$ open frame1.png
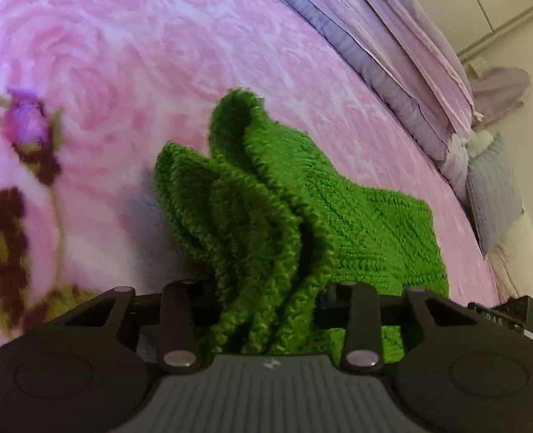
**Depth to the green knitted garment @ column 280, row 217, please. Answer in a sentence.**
I'd say 0.104 meters.

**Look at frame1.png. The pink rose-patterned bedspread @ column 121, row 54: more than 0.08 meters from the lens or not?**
yes

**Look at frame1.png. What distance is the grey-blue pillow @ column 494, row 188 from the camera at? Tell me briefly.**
Maybe 0.988 meters.

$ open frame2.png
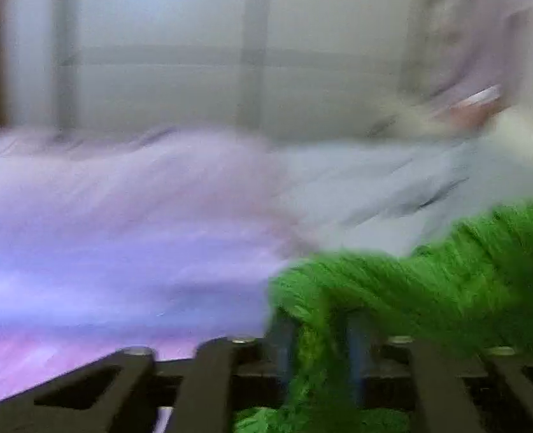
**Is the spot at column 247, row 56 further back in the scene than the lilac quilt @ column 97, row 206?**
yes

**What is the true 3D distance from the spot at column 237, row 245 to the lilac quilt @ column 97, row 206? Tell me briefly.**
Estimated: 0.251 meters.

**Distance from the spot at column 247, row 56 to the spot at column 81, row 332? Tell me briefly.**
1.563 meters

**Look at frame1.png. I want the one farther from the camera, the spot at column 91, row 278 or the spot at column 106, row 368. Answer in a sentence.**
The spot at column 91, row 278, it's more distant.

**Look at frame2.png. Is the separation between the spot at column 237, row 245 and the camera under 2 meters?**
yes

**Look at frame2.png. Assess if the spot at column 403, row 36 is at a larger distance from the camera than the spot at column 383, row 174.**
yes

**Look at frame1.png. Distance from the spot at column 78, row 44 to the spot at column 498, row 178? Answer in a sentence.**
They're about 1.344 meters apart.

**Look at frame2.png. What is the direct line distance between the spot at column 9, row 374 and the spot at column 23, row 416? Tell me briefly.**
roughly 0.786 meters

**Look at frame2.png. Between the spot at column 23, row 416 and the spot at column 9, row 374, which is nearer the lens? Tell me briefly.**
The spot at column 23, row 416, I think.

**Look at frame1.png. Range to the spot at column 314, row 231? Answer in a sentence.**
That's 0.105 meters.

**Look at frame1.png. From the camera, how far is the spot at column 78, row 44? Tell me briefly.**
Looks like 0.139 meters.

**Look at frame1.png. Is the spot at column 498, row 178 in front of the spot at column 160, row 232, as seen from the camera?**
no

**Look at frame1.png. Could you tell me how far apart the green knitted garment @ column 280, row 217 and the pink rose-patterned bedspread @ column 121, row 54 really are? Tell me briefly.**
roughly 0.153 meters

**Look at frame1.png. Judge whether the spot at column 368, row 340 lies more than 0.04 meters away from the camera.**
yes

